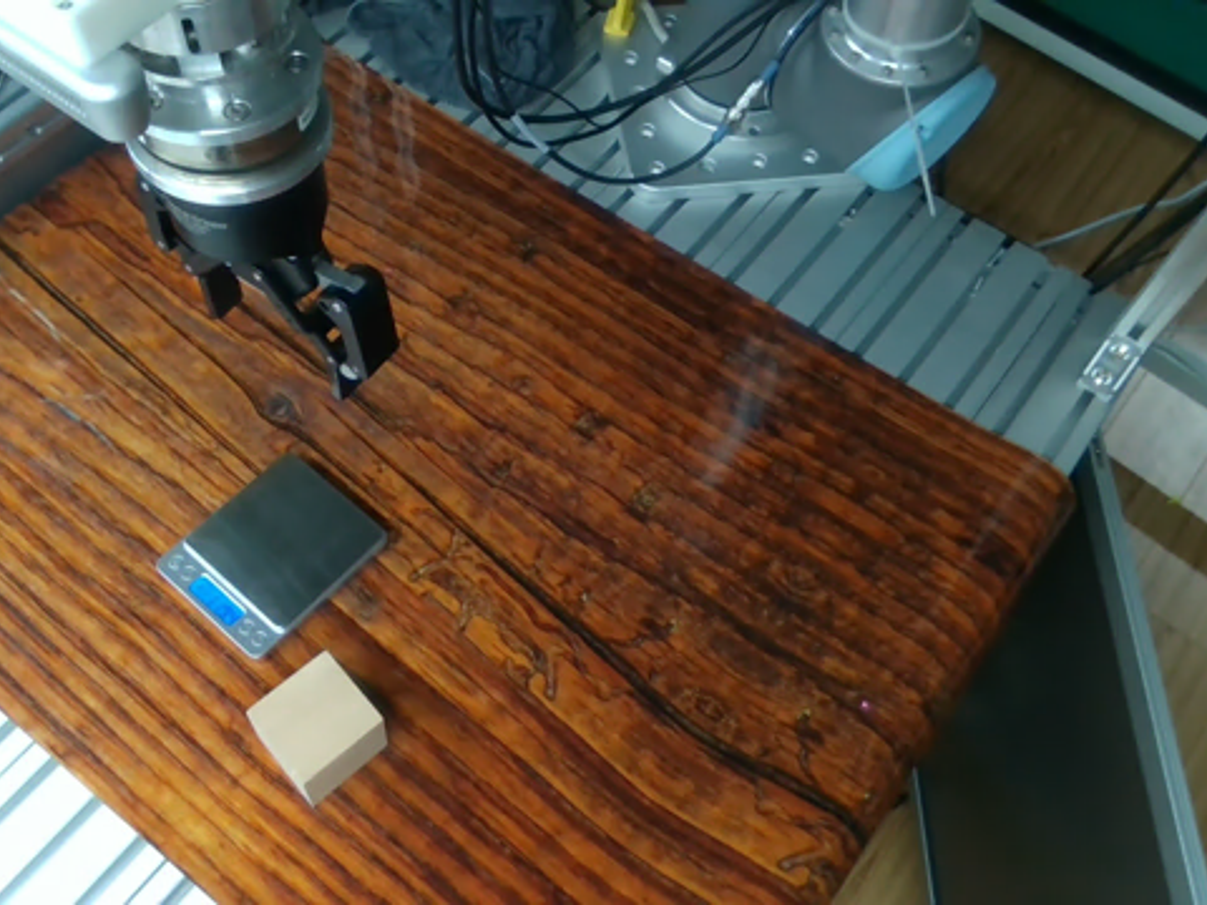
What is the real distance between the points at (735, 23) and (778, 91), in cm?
6.3
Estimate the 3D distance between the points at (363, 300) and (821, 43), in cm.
49.7
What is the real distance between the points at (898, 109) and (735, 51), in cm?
15.0
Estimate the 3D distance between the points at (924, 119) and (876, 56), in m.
0.06
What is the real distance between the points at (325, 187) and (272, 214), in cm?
3.7
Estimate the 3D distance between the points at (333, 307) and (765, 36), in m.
0.53
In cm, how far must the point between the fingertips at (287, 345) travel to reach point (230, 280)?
4.8
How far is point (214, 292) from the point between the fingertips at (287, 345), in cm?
4.9
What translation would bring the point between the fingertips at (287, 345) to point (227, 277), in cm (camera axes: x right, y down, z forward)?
-3.2, -3.7, -0.5
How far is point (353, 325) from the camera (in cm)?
54.8
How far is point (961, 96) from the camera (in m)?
0.84
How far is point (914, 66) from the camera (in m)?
0.82
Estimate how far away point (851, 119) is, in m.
0.87
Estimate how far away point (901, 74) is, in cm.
82.3
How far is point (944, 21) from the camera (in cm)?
78.4
